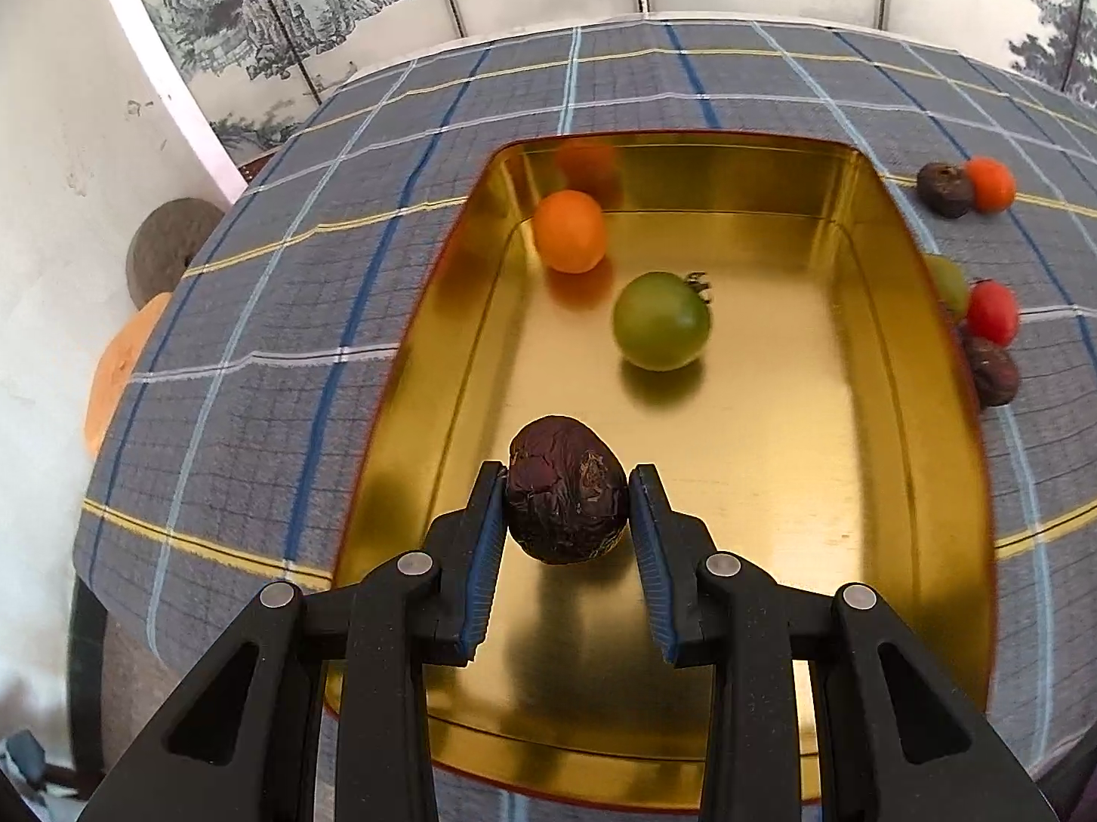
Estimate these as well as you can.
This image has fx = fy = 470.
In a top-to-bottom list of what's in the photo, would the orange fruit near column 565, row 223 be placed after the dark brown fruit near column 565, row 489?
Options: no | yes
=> no
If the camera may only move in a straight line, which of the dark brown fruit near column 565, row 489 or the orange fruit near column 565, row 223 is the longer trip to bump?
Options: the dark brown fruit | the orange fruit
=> the orange fruit
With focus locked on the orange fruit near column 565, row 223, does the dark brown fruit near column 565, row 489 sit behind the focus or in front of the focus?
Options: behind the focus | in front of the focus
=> in front of the focus
